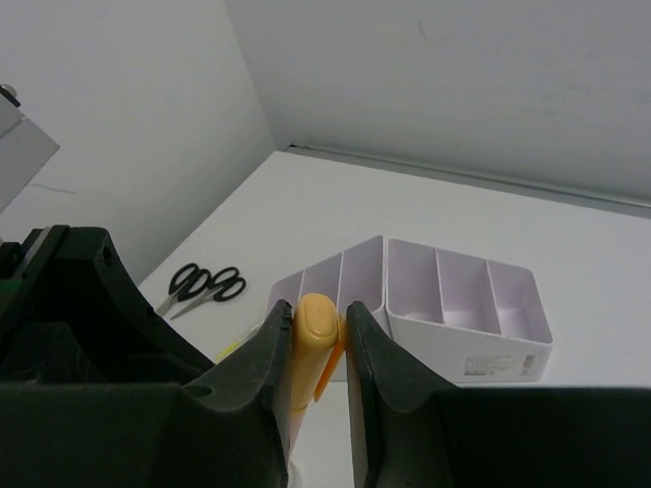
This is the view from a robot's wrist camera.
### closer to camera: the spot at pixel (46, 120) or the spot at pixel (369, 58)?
The spot at pixel (46, 120)

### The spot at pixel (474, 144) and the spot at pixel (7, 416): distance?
28.6 in

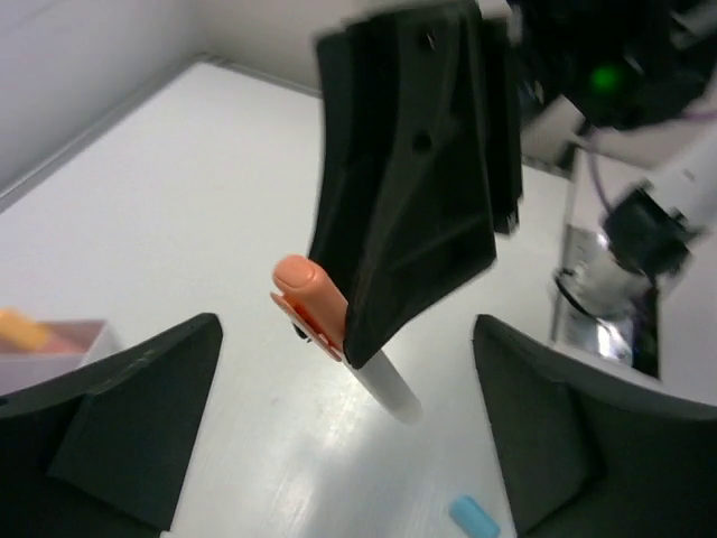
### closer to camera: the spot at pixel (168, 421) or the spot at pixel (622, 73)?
The spot at pixel (168, 421)

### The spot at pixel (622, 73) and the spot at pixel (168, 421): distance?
9.9 in

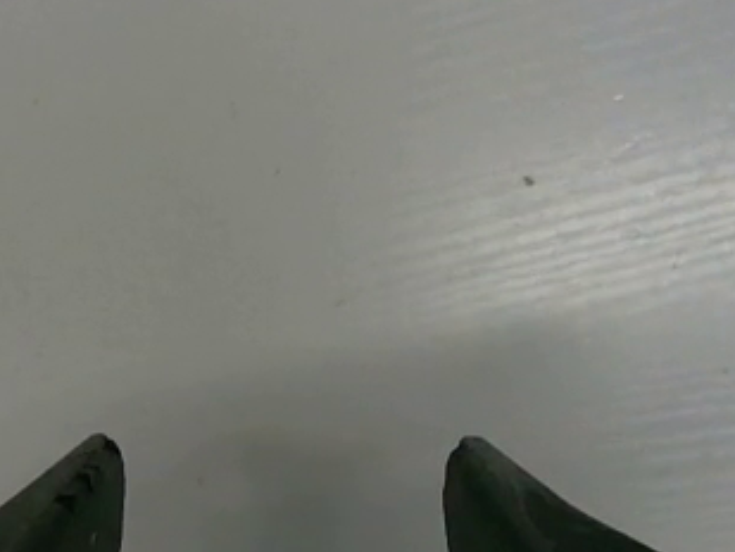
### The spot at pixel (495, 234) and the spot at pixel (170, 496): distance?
4.3 in

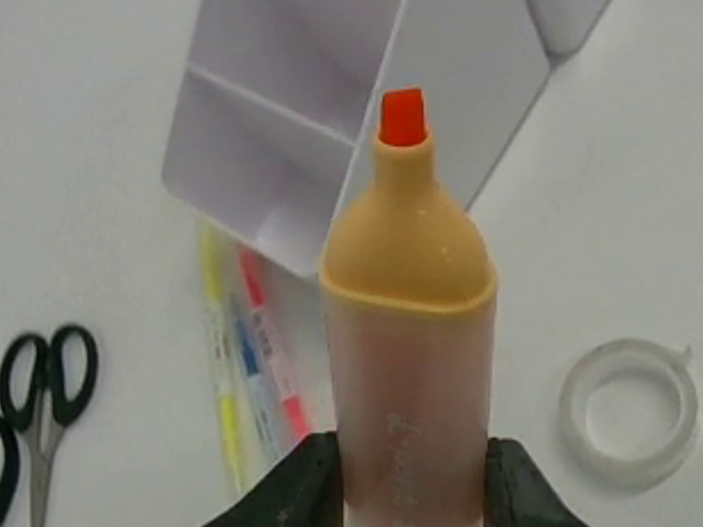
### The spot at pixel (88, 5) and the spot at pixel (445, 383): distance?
19.3 in

